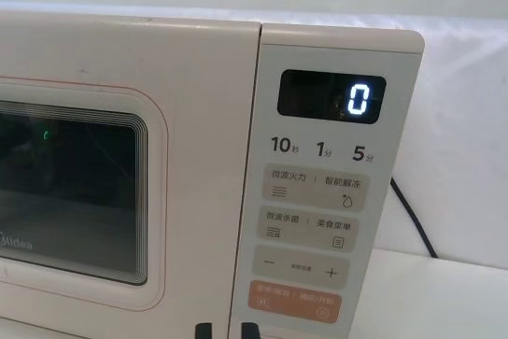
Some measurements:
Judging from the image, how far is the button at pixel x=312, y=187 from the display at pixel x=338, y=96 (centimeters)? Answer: approx. 5.1 cm
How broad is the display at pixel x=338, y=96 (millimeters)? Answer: approx. 23 mm
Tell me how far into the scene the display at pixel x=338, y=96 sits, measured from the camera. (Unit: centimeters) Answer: approx. 19.1 cm
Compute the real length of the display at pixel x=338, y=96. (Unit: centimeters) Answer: approx. 5.2 cm
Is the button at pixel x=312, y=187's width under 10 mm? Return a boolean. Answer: false
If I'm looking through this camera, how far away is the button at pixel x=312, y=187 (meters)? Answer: approx. 0.211 m
